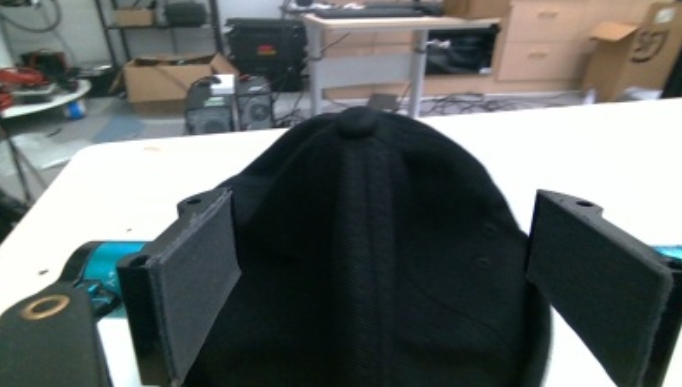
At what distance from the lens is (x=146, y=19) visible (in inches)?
103.50

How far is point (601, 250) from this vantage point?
7.6 centimetres

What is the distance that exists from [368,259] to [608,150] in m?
0.410

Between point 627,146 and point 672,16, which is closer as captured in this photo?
point 627,146

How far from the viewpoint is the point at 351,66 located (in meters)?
1.878

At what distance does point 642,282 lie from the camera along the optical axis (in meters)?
0.066

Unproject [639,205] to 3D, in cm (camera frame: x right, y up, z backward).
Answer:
(24.7, -1.0, -30.6)

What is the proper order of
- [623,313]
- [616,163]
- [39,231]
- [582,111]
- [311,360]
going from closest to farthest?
[623,313] → [311,360] → [39,231] → [616,163] → [582,111]

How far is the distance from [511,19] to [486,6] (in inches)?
55.31

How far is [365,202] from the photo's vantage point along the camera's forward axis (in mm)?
128

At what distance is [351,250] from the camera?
119mm

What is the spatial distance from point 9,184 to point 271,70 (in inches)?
64.60

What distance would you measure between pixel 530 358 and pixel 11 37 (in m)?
3.420

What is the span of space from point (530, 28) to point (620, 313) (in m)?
3.218

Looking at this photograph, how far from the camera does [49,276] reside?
0.830 ft

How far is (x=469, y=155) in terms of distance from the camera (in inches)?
6.98

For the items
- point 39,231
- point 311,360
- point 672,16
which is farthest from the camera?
point 672,16

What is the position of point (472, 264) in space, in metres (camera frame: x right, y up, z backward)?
(0.061, -0.033, -0.175)

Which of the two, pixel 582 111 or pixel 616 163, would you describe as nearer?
pixel 616 163

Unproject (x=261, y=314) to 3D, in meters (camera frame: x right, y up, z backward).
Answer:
(-0.031, -0.048, -0.148)

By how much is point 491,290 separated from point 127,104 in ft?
9.461

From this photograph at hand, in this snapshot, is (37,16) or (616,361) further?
(37,16)

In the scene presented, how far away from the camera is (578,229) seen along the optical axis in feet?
0.272
